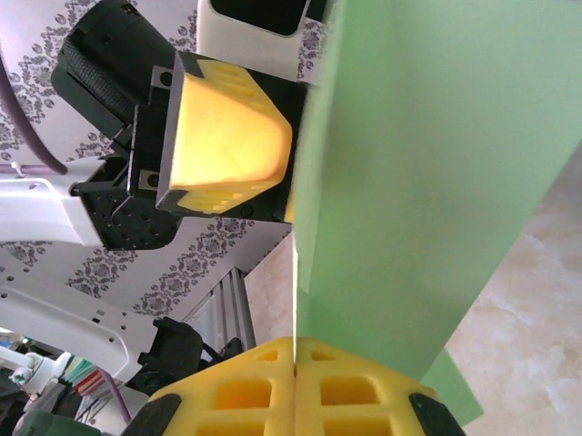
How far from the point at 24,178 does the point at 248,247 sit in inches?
19.91

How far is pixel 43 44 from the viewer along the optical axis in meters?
0.525

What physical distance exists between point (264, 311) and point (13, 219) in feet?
1.233

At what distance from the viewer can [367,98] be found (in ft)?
0.296

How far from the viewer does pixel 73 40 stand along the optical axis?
0.192 metres

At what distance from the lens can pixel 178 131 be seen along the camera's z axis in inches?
3.96

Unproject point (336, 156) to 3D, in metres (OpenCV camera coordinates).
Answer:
(0.012, -0.017, 0.095)

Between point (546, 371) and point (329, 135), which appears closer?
point (329, 135)

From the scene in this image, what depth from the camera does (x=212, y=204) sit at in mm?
123

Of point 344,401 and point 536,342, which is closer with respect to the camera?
point 344,401

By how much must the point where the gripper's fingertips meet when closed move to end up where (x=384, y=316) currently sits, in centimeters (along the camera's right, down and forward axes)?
(3.0, -0.4, 2.4)

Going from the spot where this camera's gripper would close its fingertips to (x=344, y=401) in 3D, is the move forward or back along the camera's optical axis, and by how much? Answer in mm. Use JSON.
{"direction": "back", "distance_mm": 21}

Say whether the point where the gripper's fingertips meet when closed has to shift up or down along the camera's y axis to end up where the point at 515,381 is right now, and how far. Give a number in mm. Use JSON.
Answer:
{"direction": "down", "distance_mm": 83}

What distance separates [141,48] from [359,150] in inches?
6.74

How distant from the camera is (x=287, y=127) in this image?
0.307 ft

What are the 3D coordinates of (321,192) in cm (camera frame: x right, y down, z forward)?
(0.8, -0.8, 9.9)

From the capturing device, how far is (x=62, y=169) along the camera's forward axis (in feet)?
0.884

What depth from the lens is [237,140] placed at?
0.096 metres

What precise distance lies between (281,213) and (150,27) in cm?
14.9

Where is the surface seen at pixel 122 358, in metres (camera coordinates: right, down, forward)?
(-0.186, 0.150, 0.391)

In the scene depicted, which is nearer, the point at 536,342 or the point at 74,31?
the point at 74,31

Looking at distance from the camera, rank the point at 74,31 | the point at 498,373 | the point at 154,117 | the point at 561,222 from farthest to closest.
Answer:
the point at 561,222 → the point at 498,373 → the point at 74,31 → the point at 154,117

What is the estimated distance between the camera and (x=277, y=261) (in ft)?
2.119

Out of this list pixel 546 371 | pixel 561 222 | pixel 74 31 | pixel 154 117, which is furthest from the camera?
pixel 561 222

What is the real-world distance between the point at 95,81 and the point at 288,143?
168mm

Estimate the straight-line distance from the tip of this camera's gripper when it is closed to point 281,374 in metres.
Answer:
0.023
